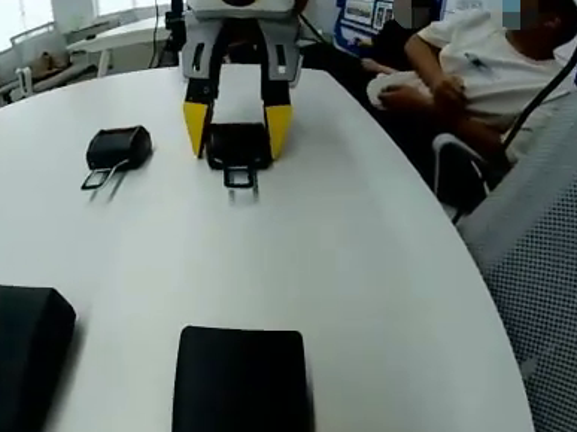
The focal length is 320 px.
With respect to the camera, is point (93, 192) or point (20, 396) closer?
point (20, 396)

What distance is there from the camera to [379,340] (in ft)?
0.504

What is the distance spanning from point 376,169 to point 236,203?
145 millimetres

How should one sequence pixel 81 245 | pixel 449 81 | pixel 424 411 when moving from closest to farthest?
1. pixel 424 411
2. pixel 81 245
3. pixel 449 81

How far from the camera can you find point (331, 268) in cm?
18.7

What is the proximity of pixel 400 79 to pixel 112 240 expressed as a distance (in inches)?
39.83

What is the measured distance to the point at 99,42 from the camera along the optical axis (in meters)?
1.643

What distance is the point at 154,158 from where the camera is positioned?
10.35 inches

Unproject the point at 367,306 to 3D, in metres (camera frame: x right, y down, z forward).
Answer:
(0.046, 0.048, 0.170)

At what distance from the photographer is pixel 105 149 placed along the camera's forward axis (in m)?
0.235

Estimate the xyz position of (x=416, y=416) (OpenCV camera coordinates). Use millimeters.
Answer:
(68, 91, 123)

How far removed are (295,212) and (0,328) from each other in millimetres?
193

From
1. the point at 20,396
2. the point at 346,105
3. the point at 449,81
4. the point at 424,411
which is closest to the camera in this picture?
the point at 20,396

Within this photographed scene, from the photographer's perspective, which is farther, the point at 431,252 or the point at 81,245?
the point at 431,252

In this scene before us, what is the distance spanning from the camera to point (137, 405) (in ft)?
0.350

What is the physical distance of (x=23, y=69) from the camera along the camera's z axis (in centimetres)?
185.1

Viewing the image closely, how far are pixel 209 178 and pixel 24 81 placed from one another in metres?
2.919

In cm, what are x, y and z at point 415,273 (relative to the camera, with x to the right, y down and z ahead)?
(8.5, 3.3, 19.6)

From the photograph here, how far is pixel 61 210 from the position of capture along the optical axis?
0.200 meters

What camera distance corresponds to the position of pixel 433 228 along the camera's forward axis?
0.239 meters

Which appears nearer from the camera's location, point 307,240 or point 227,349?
point 227,349

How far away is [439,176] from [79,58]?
302.7 centimetres

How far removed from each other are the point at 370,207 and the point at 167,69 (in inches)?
20.23
